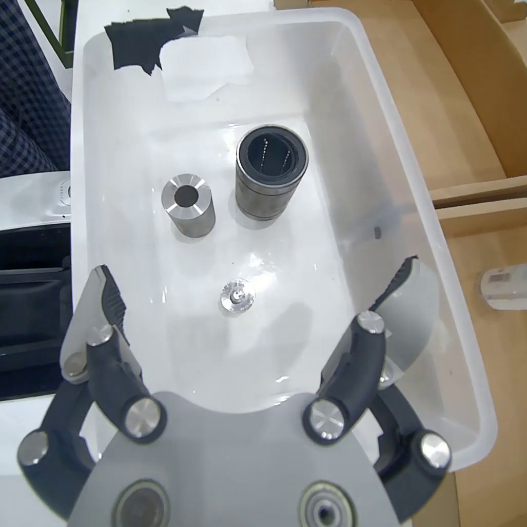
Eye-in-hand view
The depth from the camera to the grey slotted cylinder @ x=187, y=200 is 19.3 centimeters.
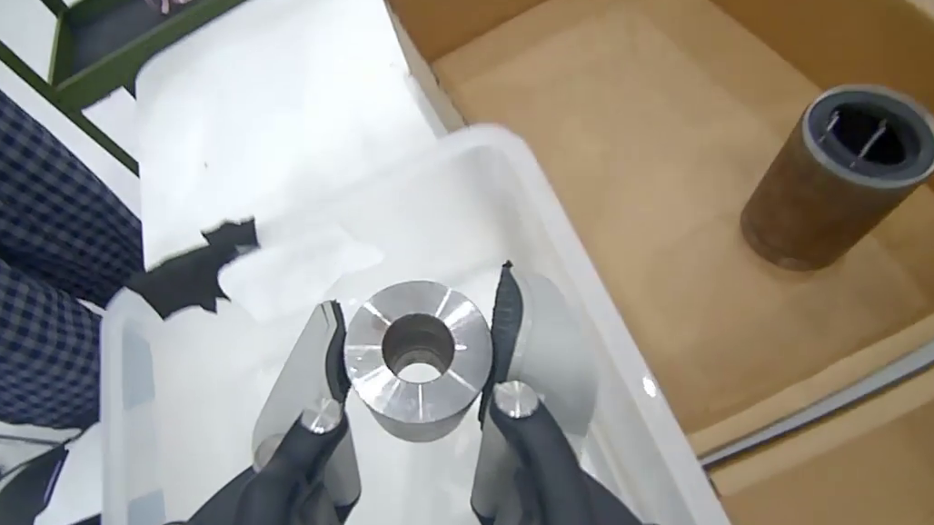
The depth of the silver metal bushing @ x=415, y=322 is 11.4 centimeters.
